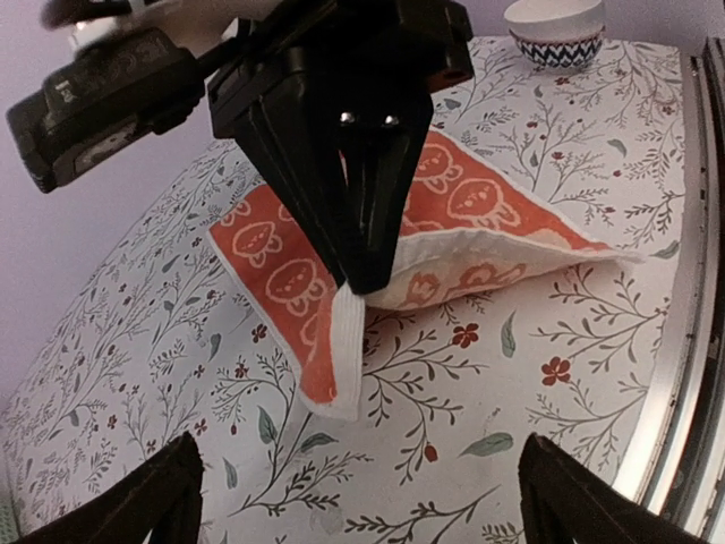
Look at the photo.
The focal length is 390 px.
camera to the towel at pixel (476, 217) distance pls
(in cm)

About 28.7cm

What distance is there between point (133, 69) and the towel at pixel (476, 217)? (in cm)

About 25.8cm

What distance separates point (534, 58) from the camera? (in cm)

About 35.9cm

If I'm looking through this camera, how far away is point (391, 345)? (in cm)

About 25.6cm

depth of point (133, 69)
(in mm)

About 74mm

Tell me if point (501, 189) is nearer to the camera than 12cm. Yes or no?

No

